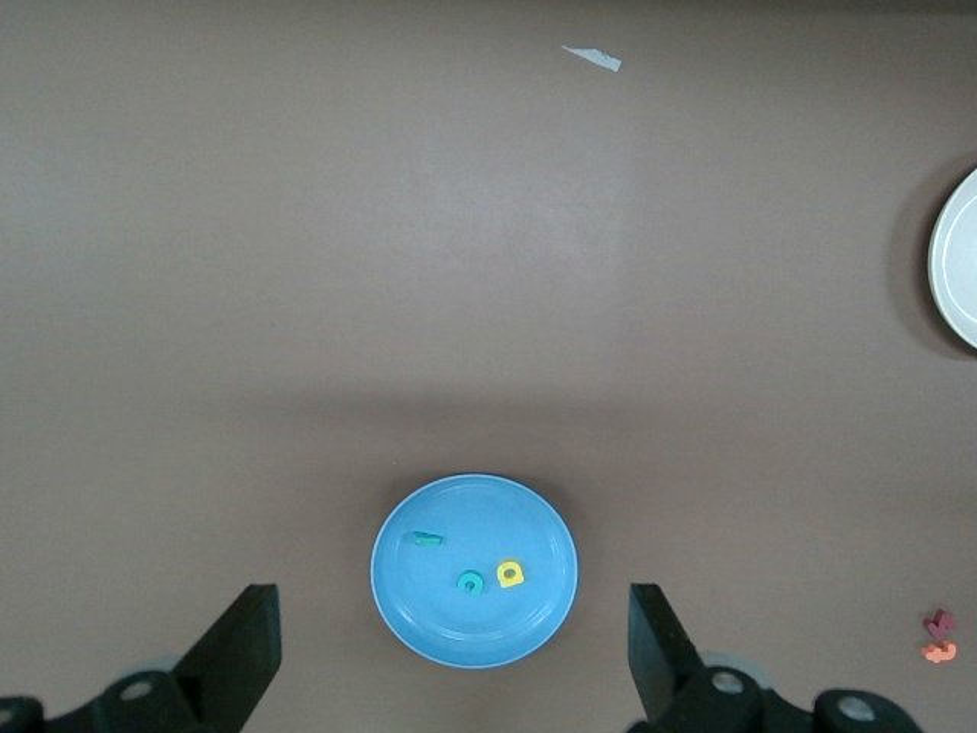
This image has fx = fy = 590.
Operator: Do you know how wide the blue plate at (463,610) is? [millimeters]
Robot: 196 mm wide.
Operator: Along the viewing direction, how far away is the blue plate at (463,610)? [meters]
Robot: Close to 0.588 m.
